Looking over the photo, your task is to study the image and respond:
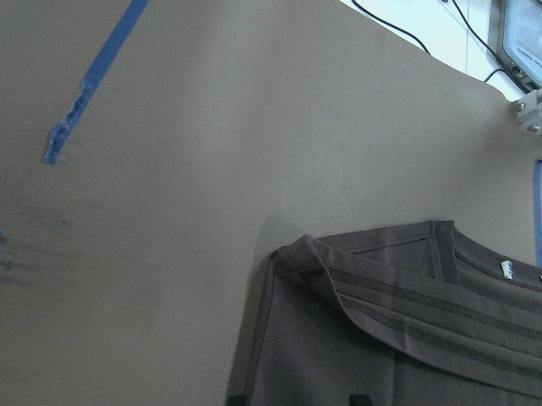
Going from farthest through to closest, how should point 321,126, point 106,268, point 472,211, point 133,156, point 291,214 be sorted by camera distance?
point 472,211
point 321,126
point 291,214
point 133,156
point 106,268

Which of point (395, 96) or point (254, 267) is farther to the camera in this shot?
point (395, 96)

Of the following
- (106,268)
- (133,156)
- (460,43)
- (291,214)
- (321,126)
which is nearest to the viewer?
(106,268)

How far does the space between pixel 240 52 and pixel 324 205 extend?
13.5cm

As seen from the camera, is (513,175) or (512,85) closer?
(513,175)

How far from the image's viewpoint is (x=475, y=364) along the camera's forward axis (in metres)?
0.29

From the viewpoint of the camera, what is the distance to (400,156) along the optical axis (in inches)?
13.22

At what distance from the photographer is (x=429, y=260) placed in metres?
0.31

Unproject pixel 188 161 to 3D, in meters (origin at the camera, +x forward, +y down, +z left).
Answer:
(0.258, -0.029, 0.054)

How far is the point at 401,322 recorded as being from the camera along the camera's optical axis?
0.917 ft

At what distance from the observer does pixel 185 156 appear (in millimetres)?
258

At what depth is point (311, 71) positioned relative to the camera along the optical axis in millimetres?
327

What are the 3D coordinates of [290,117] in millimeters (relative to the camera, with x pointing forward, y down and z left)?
(303, -68, -15)

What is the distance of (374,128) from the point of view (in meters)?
0.33

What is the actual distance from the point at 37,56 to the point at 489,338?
1.236ft

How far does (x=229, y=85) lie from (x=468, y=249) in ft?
0.78

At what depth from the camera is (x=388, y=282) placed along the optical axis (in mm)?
286

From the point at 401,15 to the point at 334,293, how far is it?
491mm

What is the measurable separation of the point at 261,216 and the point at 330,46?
7.02 inches

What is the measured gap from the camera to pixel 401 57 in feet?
1.25

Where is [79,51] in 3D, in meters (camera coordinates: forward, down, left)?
(0.253, -0.100, 0.124)

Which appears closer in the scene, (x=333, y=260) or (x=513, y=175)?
(x=333, y=260)

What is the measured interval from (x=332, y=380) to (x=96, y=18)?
11.18 inches
